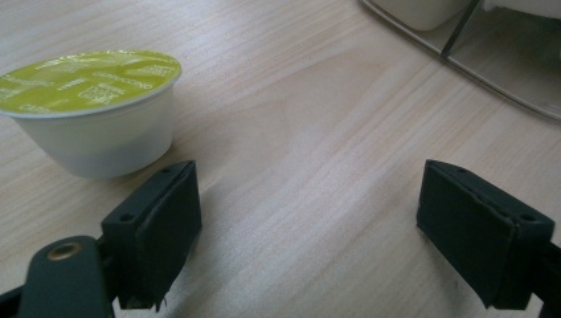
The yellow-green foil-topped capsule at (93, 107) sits 0.078 meters from the camera.
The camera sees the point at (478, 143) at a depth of 0.122 meters.
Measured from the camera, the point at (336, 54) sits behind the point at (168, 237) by 0.076 meters.
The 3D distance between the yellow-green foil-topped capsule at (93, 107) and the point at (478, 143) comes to 0.143 meters.
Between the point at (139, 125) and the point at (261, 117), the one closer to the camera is the point at (139, 125).
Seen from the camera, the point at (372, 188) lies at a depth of 0.112 meters.
